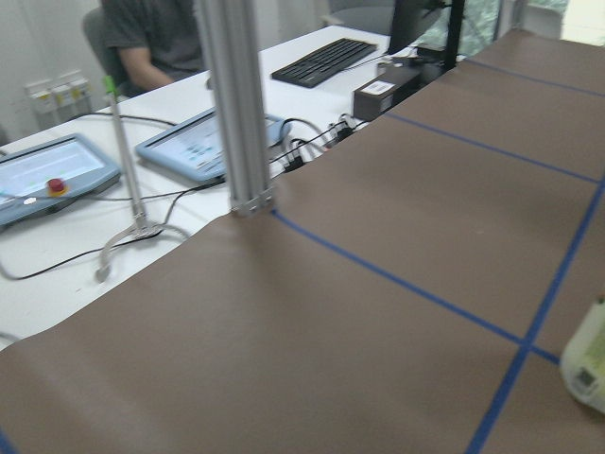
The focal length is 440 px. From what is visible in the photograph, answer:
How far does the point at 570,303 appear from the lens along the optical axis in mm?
498

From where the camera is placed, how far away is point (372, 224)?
610 millimetres

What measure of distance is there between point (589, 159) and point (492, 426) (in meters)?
0.567

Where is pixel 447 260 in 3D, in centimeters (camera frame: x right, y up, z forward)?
(18.3, -4.0, 55.4)

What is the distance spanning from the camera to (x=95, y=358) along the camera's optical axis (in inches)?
17.29

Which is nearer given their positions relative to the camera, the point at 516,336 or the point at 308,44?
the point at 516,336

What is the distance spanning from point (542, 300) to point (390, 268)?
17.3 cm

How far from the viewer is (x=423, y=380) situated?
42.3 cm

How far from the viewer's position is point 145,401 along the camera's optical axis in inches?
15.95

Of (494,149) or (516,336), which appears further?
(494,149)

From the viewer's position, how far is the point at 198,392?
413mm

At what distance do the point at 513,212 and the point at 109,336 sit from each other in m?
0.554

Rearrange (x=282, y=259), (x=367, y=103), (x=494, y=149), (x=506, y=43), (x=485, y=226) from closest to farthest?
(x=282, y=259) → (x=485, y=226) → (x=494, y=149) → (x=367, y=103) → (x=506, y=43)

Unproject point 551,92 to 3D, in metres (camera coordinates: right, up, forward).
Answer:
(0.550, 0.302, 0.967)

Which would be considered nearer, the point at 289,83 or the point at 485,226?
the point at 485,226

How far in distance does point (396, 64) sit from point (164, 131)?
689 mm

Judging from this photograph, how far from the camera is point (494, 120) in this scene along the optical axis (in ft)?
2.823

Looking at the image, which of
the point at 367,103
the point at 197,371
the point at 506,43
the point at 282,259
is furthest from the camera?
the point at 506,43

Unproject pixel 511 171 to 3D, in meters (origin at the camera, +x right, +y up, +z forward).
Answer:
(0.342, 0.093, 0.717)

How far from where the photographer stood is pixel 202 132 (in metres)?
0.987

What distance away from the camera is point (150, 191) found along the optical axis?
0.837 metres

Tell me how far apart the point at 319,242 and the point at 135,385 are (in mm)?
276

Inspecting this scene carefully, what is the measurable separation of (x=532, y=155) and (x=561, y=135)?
4.44 inches
